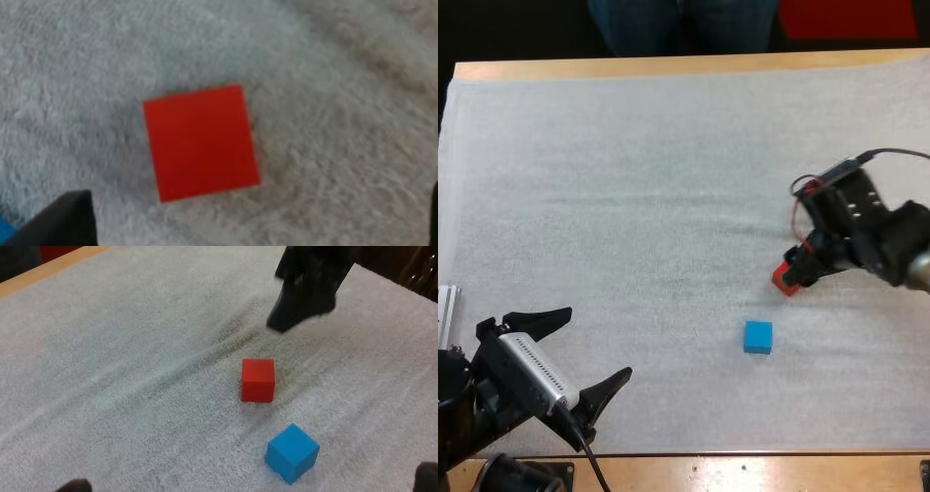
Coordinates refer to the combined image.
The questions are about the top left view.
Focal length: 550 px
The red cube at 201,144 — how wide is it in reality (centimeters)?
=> ~3.8 cm
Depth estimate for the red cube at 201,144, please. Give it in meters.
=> ~0.205 m
